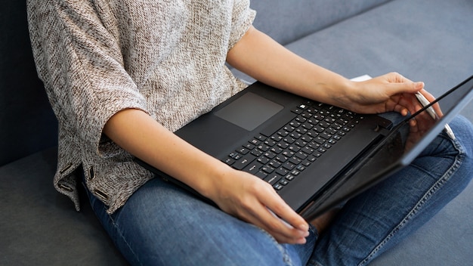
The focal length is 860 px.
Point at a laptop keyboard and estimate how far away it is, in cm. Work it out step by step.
Position in the image: (293, 143)
Edge pixels: (239, 169), (361, 115)
Span in the image = sqrt((361 - 239)^2 + (169 - 115)^2) = 133 px
Real span ≈ 21.8 cm
Distance = focal length * real span / span in the image = 860 * 21.8 / 133 = 141.0 cm
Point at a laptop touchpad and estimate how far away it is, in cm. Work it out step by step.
Position in the image: (249, 111)
Edge pixels: (215, 115), (283, 106)
Span in the image = sqrt((283 - 215)^2 + (115 - 106)^2) = 69 px
Real span ≈ 11.9 cm
Distance = focal length * real span / span in the image = 860 * 11.9 / 69 = 148.3 cm
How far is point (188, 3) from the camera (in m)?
1.448
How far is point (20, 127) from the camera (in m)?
1.600
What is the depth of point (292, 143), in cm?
139.6
